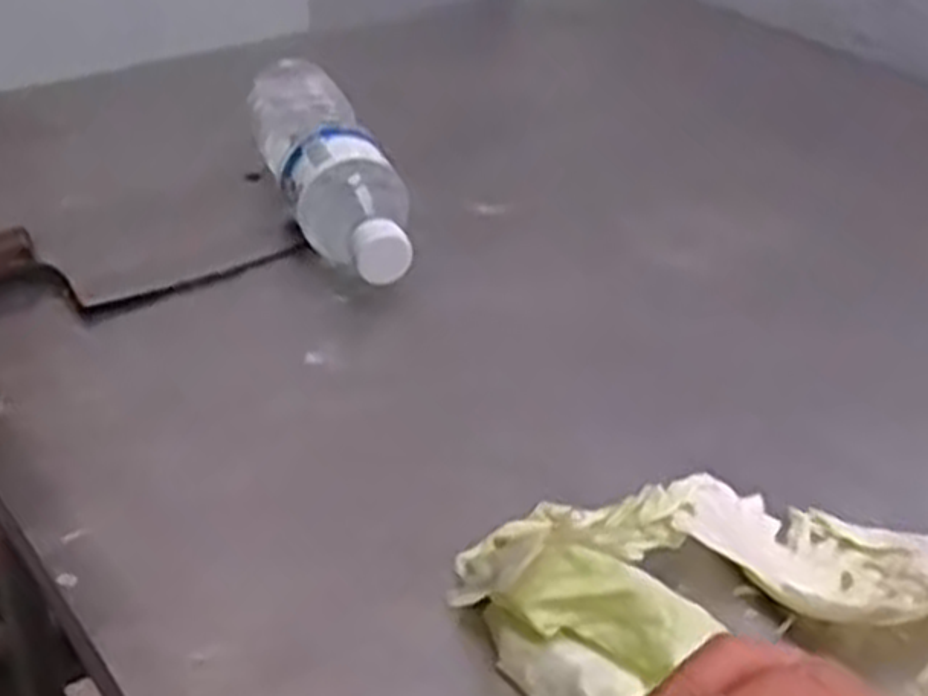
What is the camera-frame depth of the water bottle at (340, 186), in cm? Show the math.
Edges: (269, 65), (394, 283)
Physical span across the view ≈ 15.6 cm
Apparent span = √((394 − 269)² + (283 − 65)²) = 251 px
Focal length ≈ 1220 px
Depth = focal length × physical span ÷ apparent span = 1220 × 15.6 ÷ 251 = 75.8 cm
